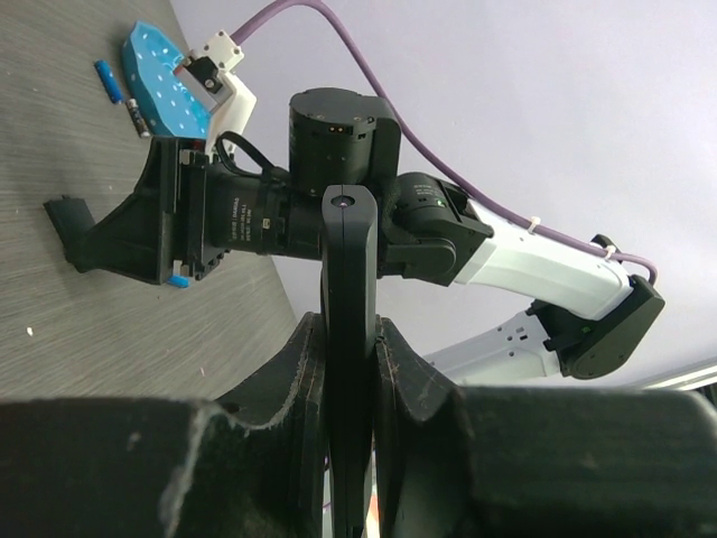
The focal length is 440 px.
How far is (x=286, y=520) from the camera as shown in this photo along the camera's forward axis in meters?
0.063

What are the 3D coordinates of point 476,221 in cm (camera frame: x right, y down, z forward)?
(8.8, -3.8, 33.1)

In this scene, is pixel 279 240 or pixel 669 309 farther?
pixel 669 309

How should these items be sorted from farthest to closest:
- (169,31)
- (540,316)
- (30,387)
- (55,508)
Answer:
(169,31)
(540,316)
(30,387)
(55,508)

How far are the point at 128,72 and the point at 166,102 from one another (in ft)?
0.240

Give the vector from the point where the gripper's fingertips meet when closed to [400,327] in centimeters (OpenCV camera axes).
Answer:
(7.9, 8.6, 66.1)

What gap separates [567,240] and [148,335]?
0.376 metres

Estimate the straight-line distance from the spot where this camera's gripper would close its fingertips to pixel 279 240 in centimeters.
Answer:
17.3

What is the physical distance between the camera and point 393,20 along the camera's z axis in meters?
0.748

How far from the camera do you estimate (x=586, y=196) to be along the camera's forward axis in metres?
0.765

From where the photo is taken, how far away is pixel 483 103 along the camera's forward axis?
0.758 m

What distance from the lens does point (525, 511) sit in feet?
0.095

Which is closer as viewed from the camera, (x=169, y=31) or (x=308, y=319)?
(x=308, y=319)

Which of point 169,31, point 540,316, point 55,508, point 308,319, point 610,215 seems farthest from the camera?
point 610,215

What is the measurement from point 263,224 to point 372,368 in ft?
0.709

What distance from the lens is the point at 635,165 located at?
75.2 cm

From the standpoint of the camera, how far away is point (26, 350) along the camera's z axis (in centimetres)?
26.0

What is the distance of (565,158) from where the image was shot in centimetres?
75.9

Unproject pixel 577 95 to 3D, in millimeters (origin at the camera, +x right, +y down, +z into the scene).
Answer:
(372, -300, 744)

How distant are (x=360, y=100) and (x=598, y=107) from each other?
0.644 m

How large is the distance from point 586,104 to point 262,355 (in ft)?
2.203

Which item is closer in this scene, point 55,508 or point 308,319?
point 55,508

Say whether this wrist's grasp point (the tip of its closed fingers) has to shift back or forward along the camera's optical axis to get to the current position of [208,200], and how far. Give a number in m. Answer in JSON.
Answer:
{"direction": "forward", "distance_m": 0.148}

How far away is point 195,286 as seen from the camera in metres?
0.484

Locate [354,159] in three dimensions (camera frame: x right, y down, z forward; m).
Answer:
(-0.003, -0.069, 0.272)

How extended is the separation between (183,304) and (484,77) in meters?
0.619

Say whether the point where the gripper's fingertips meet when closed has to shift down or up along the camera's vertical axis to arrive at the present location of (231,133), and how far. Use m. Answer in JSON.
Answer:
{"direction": "up", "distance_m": 0.114}
